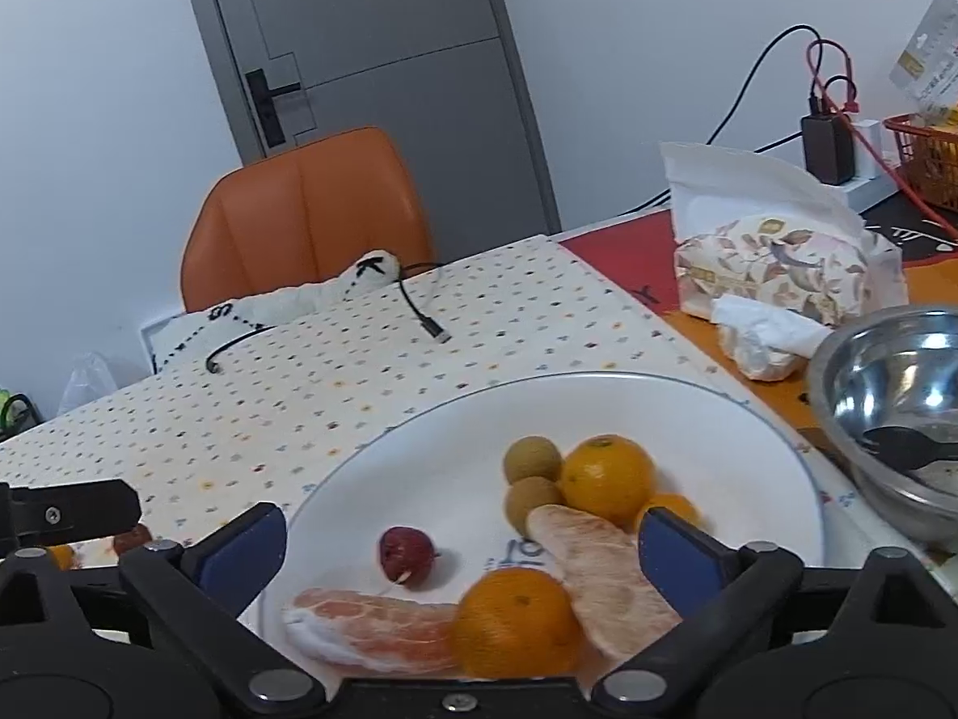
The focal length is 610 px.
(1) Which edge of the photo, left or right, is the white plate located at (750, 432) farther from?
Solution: left
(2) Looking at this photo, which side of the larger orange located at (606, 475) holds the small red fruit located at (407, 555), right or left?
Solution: left
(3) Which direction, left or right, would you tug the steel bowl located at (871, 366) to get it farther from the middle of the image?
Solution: right
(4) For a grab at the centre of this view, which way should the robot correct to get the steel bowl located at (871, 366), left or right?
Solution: right
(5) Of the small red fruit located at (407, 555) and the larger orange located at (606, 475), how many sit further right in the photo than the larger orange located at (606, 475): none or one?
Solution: none
